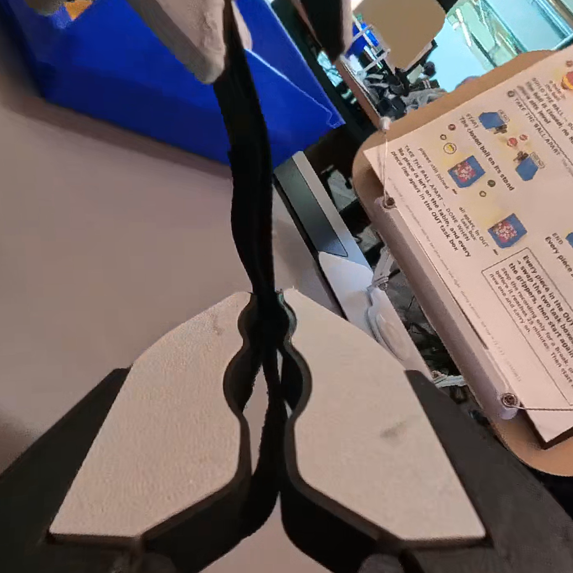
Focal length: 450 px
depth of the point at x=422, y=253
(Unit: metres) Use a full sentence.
The distance between the camera and the point at x=422, y=253 comes out to 0.384 m.

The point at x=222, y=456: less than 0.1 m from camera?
yep

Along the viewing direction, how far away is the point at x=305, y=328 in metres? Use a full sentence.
The scene depth at the point at x=305, y=328 is 0.109 m.

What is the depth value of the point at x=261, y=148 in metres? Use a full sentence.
As far as I can tell, the point at x=261, y=148 is 0.117 m from the camera.

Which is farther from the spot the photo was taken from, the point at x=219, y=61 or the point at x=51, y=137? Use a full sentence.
Between the point at x=219, y=61 and the point at x=51, y=137, the object deeper in the scene is the point at x=51, y=137.

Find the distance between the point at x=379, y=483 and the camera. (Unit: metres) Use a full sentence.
Measured from the camera, the point at x=379, y=483 is 0.070 m away.

